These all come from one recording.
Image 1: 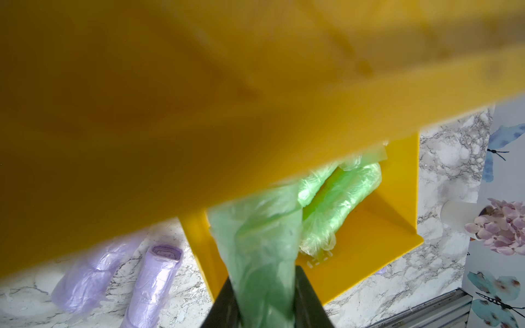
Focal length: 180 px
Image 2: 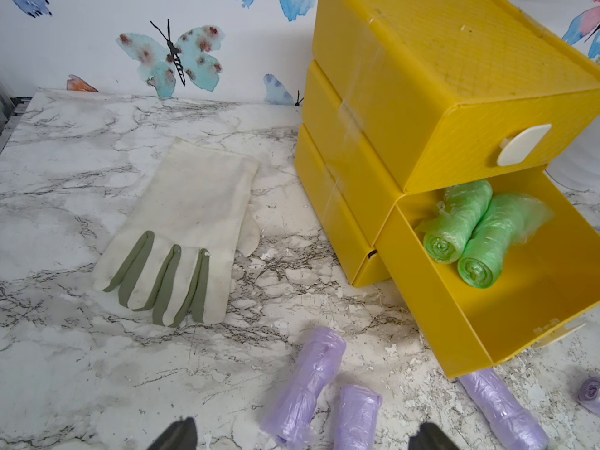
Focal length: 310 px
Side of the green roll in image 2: right.
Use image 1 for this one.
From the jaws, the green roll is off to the right as seen in the photo.
